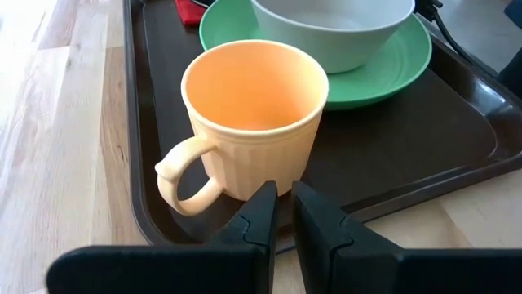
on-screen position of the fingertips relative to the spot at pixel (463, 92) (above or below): below
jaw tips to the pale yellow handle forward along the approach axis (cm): 3.4
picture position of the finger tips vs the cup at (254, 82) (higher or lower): lower
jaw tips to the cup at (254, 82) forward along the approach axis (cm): 10.8
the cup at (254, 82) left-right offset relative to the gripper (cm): 1.6 to the left
